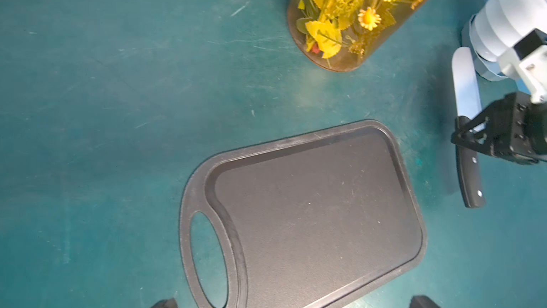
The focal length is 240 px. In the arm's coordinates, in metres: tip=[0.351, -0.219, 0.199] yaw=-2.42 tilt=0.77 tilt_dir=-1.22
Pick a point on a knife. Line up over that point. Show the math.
Knife: at (468, 103)
Where the gripper would land: (241, 246)
Offset right in the picture ≈ 0.342 m
Offset up in the picture ≈ 0.192 m
Picture right, in the arm's axes = (cos(yaw), sin(yaw)) = (cos(-2.42), sin(-2.42)) = (-0.751, -0.661)
Picture up, in the arm's axes = (-sin(yaw), cos(yaw)) = (0.661, -0.751)
Move = offset right × picture right + offset up × picture up = 0.342 × (-0.751, -0.661) + 0.192 × (0.661, -0.751) = (-0.130, -0.370) m
Target = tip + move = (0.351, -0.219) + (-0.130, -0.370) = (0.221, -0.589) m
Length of the move = √((-0.130)² + (-0.370)²) = 0.392 m
Lined up already (within 0.02 m)? 0.392 ≥ 0.02, so no
